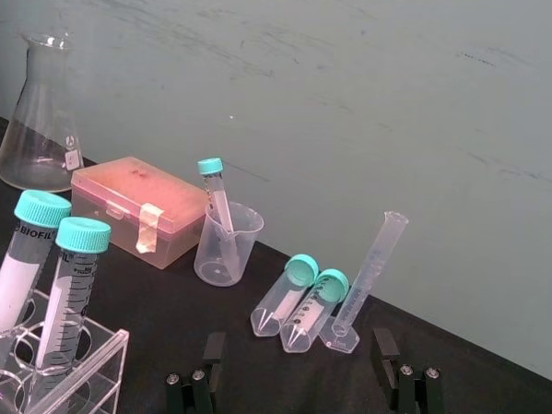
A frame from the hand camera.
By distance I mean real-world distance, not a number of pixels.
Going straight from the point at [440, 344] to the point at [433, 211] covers 31.3 cm.
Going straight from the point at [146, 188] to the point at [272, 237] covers 42.3 cm.
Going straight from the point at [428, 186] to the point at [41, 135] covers 56.8 cm.
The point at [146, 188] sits 37.0 cm from the camera.
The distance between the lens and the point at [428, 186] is 62.6 cm.
